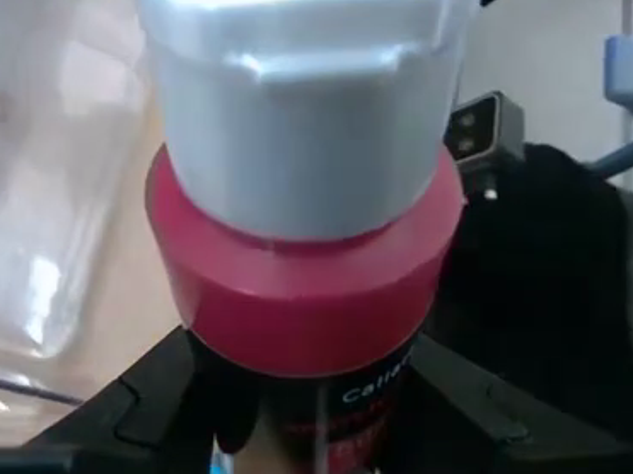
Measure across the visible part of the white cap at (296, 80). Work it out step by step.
Physical span ≈ 2.3 cm
Opposite edges: (157, 80), (456, 80)
Apparent span = 456 - 157 = 299 px
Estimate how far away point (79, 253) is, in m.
0.252
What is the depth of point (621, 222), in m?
0.710
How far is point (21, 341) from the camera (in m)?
0.232
